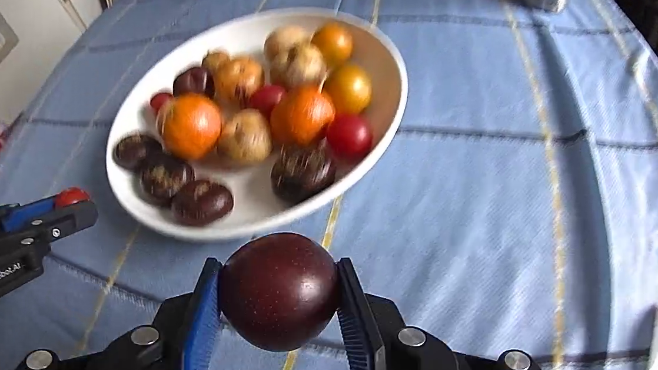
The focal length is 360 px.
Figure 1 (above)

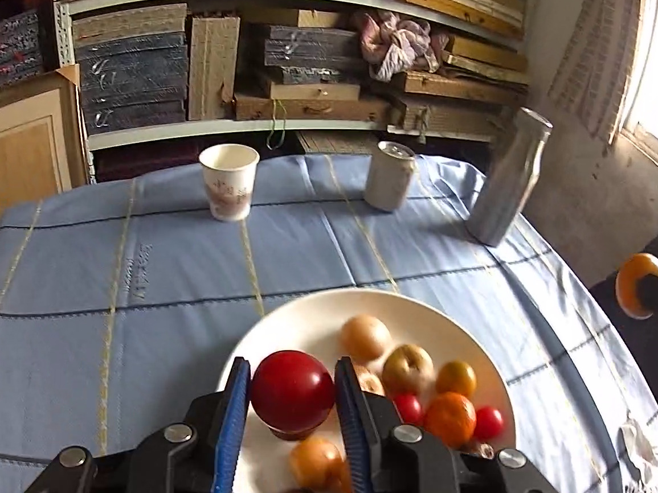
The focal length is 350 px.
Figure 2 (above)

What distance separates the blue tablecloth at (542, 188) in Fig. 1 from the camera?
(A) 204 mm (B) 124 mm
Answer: (A) 204 mm
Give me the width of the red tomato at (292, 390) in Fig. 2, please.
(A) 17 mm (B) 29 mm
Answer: (B) 29 mm
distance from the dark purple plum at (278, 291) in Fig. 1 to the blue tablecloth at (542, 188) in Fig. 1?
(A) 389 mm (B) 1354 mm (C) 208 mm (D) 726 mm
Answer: (C) 208 mm
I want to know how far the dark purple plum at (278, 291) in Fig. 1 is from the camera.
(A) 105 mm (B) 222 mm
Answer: (A) 105 mm
